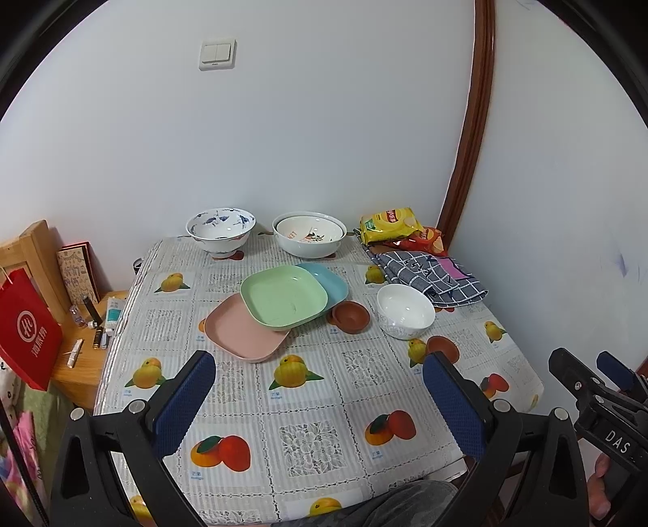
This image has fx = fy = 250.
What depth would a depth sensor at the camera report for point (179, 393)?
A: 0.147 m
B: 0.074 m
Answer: B: 0.074 m
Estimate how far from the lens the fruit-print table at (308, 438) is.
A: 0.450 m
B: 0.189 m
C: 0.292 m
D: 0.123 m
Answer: C: 0.292 m
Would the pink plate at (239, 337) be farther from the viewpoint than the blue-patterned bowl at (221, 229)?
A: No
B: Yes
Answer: A: No
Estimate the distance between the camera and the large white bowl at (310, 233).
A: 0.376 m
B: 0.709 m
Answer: B: 0.709 m
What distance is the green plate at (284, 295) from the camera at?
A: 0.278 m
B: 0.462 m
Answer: B: 0.462 m
